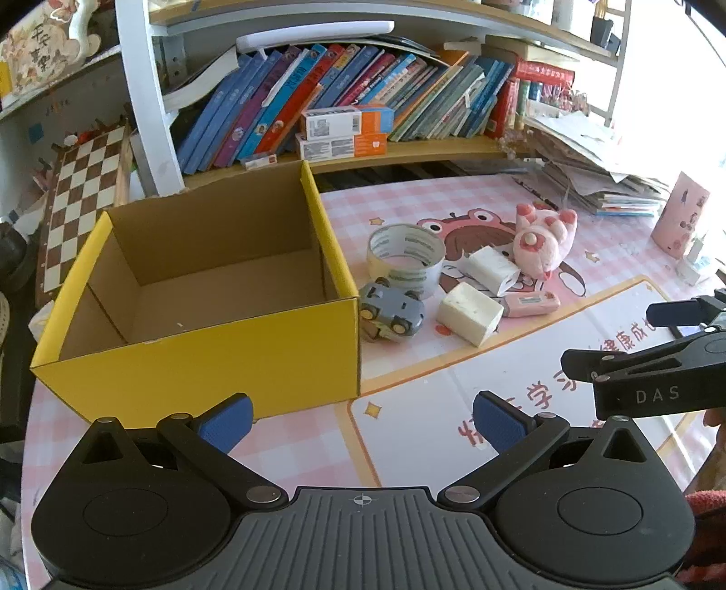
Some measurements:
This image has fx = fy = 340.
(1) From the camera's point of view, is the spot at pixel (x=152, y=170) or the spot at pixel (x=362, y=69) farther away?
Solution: The spot at pixel (x=362, y=69).
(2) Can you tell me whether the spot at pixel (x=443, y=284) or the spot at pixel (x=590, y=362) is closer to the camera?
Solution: The spot at pixel (x=590, y=362).
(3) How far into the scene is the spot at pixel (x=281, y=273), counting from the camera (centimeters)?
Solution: 37.7 centimetres.
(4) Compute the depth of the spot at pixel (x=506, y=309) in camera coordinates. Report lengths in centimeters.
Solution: 34.1 centimetres.
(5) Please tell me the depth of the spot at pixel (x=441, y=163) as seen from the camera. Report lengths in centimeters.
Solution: 72.7 centimetres.
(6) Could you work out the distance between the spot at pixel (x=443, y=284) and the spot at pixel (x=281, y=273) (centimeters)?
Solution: 18.4 centimetres.
